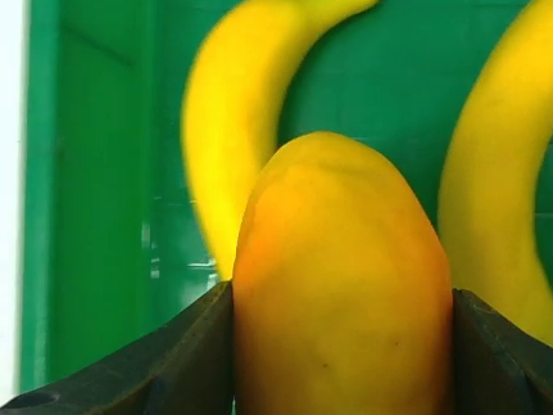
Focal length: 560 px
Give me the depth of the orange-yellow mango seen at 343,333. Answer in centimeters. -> 11cm
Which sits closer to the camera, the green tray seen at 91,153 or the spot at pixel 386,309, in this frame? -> the spot at pixel 386,309
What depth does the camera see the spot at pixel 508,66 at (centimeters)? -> 19cm
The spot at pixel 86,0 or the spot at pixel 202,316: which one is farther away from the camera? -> the spot at pixel 86,0
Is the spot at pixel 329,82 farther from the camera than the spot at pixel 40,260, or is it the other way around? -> the spot at pixel 329,82
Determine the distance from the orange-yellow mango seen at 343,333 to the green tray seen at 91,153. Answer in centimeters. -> 13cm
